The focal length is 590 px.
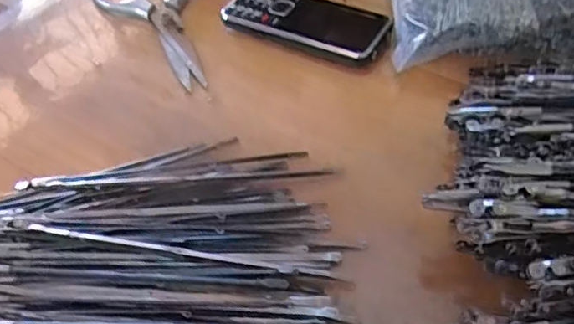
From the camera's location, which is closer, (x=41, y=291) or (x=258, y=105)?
(x=41, y=291)

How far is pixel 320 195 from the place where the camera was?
1.150 feet

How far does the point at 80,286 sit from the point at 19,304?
1.20 inches

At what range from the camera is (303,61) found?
16.93 inches

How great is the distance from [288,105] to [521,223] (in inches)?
7.88

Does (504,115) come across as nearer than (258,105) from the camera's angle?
Yes

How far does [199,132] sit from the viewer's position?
398 millimetres

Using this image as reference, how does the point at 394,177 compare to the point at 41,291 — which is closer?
the point at 41,291

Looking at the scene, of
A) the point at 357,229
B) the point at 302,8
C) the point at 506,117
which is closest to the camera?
the point at 506,117

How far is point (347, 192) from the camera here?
0.350 metres

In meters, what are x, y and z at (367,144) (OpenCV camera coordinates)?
(0.051, -0.011, 0.372)

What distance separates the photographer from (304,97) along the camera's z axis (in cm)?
40.6

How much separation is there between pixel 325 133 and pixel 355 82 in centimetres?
5.3

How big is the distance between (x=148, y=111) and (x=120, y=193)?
3.29 inches

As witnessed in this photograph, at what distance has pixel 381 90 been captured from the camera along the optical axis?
404 millimetres

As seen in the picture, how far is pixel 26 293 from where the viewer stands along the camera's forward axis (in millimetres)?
307

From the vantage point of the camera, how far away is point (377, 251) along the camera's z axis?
32.2 cm

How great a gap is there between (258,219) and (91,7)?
0.272 m

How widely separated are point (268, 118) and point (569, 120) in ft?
0.627

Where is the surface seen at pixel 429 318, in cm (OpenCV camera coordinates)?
(7.2, 7.8, 29.2)

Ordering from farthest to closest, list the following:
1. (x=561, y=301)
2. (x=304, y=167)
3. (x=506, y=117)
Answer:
(x=304, y=167) → (x=506, y=117) → (x=561, y=301)

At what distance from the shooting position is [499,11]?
37.1 centimetres

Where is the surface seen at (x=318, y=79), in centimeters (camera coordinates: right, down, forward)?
(2.2, -5.8, 41.7)
